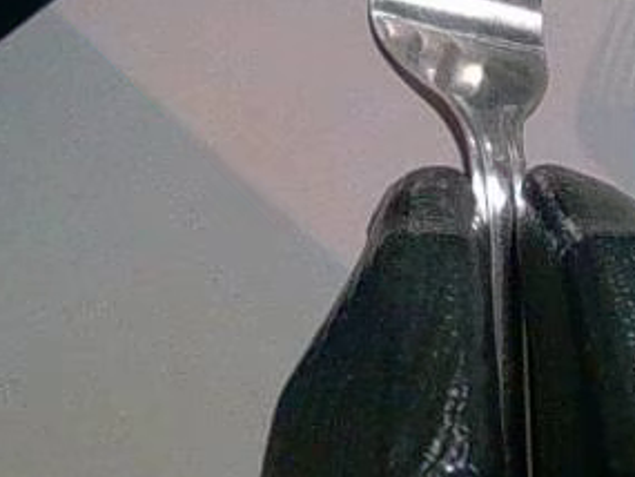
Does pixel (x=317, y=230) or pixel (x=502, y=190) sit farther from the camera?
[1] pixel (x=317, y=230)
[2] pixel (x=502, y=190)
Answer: [1]
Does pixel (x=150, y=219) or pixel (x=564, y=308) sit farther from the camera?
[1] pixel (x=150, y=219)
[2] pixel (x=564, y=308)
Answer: [1]
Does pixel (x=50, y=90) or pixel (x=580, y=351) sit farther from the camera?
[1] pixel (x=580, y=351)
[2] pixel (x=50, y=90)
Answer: [2]
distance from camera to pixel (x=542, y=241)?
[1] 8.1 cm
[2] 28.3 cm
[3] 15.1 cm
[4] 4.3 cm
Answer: [1]
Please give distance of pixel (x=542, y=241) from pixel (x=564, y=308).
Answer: 1.0 cm
